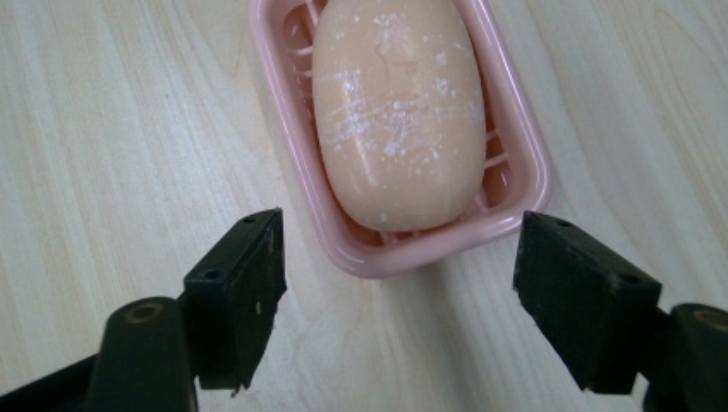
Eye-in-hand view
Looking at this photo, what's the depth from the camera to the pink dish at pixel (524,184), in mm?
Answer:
128 mm
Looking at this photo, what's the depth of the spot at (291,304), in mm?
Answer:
160 mm
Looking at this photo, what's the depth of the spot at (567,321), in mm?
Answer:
74 mm
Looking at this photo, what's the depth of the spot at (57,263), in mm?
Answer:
167 mm
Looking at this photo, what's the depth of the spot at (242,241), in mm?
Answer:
77 mm
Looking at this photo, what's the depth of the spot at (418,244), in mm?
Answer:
124 mm
